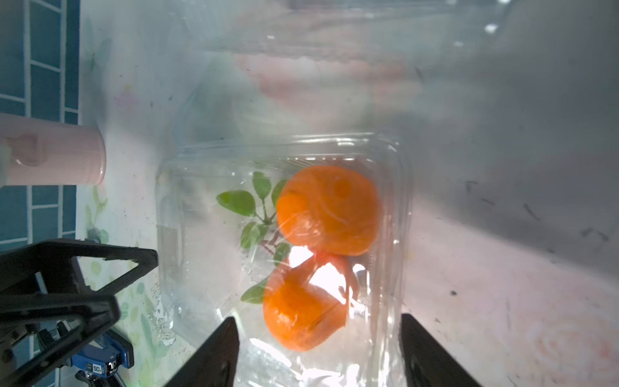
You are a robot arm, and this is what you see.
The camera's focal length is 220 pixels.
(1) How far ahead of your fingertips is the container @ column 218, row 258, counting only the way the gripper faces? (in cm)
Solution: 12.5 centimeters
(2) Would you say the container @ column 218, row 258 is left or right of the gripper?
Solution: left
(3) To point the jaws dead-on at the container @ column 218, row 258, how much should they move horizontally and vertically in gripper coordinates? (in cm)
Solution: left by 10.6 centimeters and down by 7.5 centimeters
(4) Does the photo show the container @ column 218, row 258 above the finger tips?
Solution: yes
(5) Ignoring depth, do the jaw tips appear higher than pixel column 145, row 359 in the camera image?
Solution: yes
